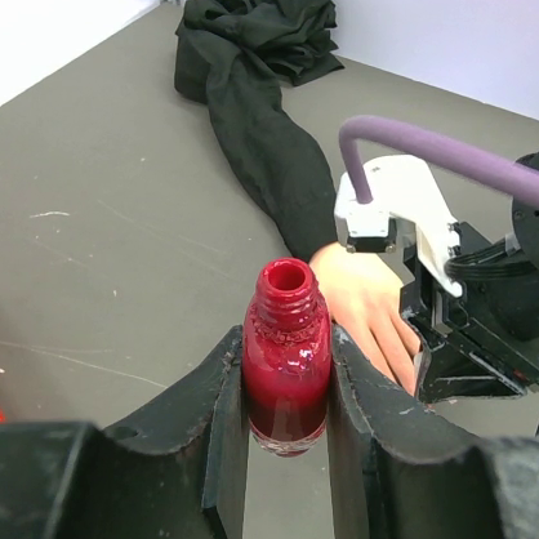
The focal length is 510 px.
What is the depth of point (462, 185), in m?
0.561
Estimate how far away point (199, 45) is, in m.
0.593
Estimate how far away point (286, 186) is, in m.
0.494
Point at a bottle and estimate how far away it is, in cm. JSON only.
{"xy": [285, 352], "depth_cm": 10.1}
